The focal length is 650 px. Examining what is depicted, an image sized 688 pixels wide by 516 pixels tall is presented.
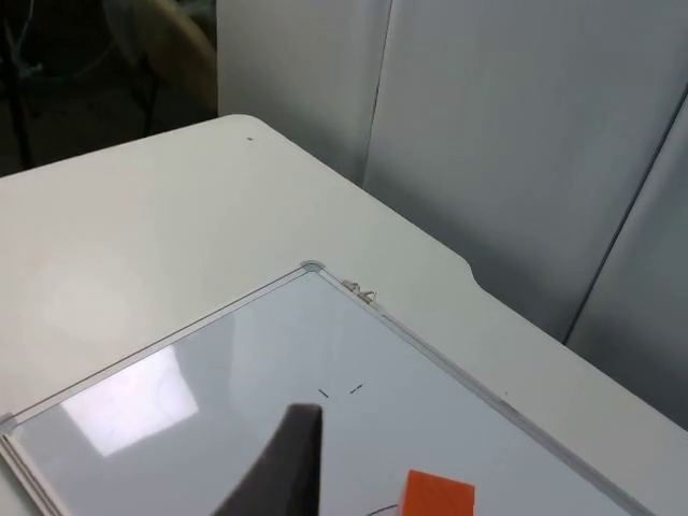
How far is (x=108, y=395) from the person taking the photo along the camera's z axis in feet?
2.02

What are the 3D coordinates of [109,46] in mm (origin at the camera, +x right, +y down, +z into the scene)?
(-960, -946, 2714)

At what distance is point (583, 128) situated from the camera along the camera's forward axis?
2.334ft

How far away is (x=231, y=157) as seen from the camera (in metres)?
0.97

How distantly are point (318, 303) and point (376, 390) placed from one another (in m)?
0.14

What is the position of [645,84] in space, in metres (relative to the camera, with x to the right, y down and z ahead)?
(0.295, -0.188, 0.645)

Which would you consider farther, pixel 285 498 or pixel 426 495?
pixel 426 495

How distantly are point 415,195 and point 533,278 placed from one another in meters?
0.21

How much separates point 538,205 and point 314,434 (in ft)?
2.43

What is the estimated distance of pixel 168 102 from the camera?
2.11 metres

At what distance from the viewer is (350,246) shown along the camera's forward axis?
85.0cm

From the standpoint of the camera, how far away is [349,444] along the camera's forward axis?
60.7 cm

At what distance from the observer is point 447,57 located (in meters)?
0.81

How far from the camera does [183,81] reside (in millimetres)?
1883

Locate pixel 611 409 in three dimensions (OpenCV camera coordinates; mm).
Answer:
(283, 140, 698)

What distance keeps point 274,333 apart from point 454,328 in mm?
210

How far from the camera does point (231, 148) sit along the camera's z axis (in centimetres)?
99.2

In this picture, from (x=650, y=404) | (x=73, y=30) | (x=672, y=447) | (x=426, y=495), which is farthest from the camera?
(x=73, y=30)

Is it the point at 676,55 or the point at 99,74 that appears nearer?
the point at 676,55

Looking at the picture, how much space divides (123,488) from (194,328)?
7.59 inches

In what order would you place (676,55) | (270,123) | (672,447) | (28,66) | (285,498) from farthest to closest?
1. (28,66)
2. (270,123)
3. (672,447)
4. (676,55)
5. (285,498)

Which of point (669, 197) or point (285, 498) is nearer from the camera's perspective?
point (285, 498)

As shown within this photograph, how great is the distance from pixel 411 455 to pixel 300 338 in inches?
6.92
